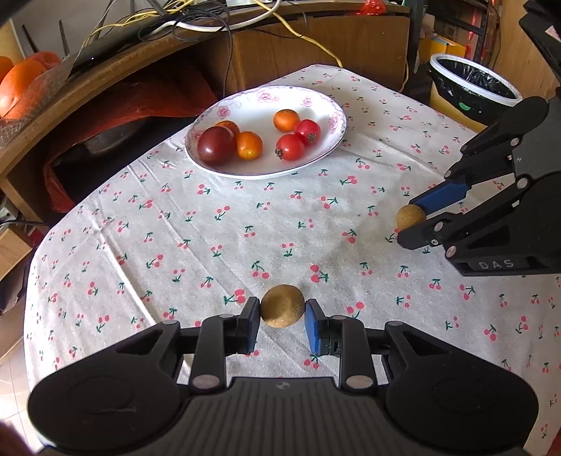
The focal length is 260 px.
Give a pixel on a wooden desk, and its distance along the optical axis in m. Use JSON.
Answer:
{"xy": [105, 70], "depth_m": 0.214}

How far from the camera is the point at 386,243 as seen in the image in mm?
213

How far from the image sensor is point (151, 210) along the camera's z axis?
256mm

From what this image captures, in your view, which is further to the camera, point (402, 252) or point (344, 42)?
point (344, 42)

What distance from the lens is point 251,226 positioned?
0.777 ft

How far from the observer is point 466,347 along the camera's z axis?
0.155 meters

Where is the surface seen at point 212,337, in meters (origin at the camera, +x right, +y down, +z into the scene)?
(-0.024, 0.033, 0.085)

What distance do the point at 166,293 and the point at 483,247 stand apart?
22.6 centimetres

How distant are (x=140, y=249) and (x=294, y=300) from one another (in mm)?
170

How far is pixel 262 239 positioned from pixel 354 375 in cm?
17.3

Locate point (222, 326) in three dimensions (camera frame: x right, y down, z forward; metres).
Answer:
(-0.023, 0.032, 0.096)

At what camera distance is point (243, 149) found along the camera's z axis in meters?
0.256

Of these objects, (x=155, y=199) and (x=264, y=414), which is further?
(x=155, y=199)

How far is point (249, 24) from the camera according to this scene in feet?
0.950

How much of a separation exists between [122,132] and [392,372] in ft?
1.572

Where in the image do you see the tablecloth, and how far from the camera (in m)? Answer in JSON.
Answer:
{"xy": [210, 228], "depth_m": 0.240}

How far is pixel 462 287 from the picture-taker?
0.593ft

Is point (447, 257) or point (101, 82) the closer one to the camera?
point (447, 257)

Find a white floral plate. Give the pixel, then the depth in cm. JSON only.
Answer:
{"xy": [325, 105], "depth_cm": 28.6}

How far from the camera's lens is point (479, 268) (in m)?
0.103

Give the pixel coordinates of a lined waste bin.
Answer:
(473, 84)
